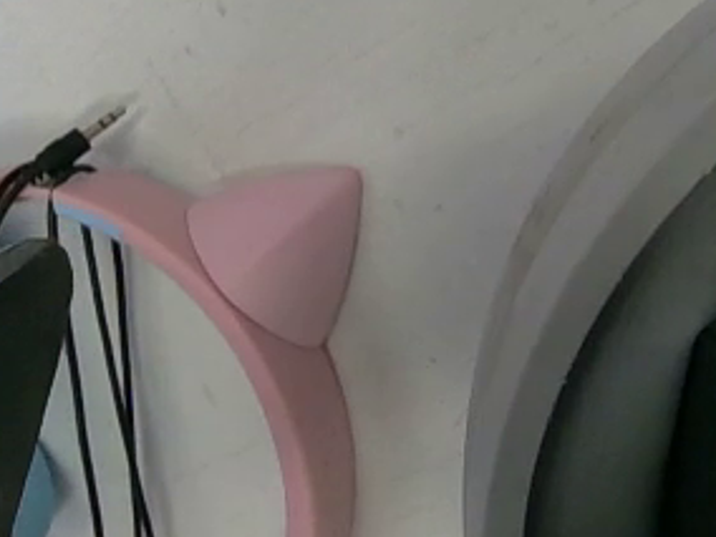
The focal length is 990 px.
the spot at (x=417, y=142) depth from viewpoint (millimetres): 250
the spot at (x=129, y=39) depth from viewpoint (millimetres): 290
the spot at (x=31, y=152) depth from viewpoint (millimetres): 327
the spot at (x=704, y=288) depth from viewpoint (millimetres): 108
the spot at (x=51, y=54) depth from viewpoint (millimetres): 309
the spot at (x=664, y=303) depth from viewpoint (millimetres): 108
